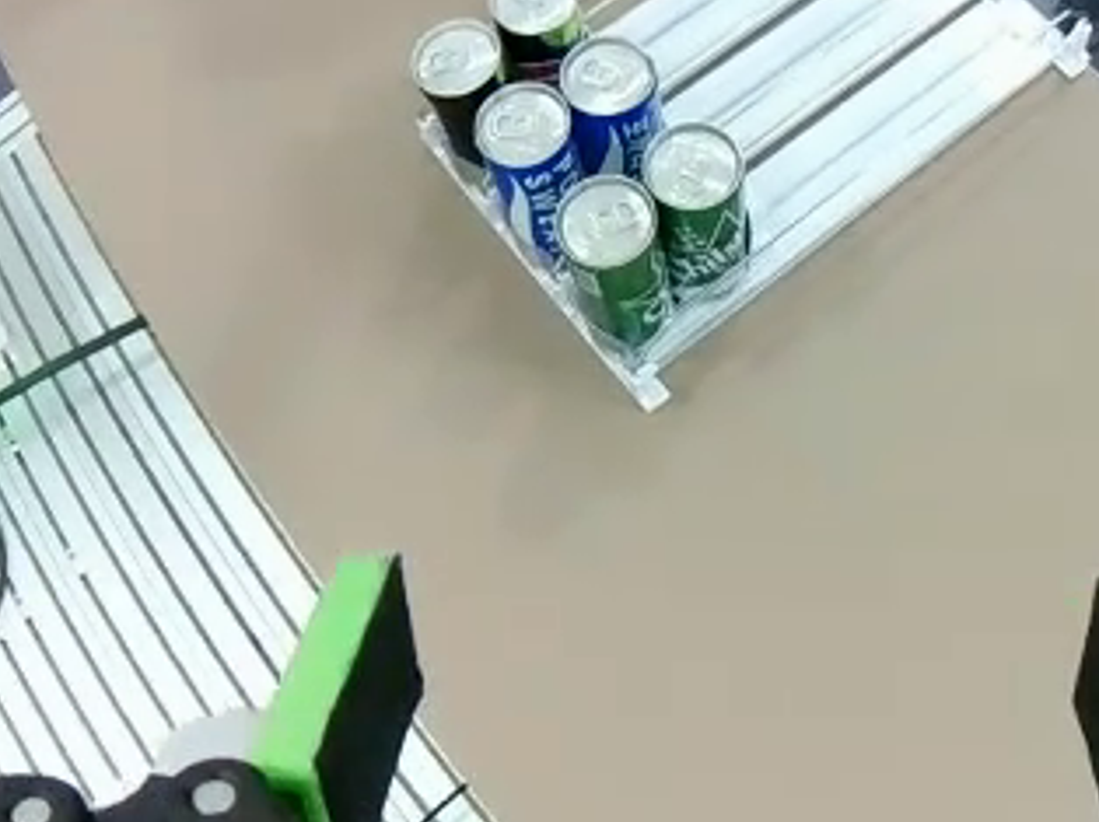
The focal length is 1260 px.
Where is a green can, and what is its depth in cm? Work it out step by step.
Location: (694, 169)
Endpoints: (659, 214), (746, 205)
Apparent size = sqrt((746 - 659)**2 + (214 - 205)**2) = 87 px
Real size ~ 4.6 cm
Depth = focal length * real size / apparent size = 1260 * 4.6 / 87 = 66.6 cm
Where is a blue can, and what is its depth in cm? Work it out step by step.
Location: (607, 75)
Endpoints: (572, 110), (659, 110)
Apparent size = 659 - 572 = 87 px
Real size ~ 4.9 cm
Depth = focal length * real size / apparent size = 1260 * 4.9 / 87 = 71.0 cm
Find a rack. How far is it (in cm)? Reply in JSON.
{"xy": [848, 40], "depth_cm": 83.6}
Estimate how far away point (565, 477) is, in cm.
72.1
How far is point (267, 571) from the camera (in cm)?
83.2
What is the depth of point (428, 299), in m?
0.772
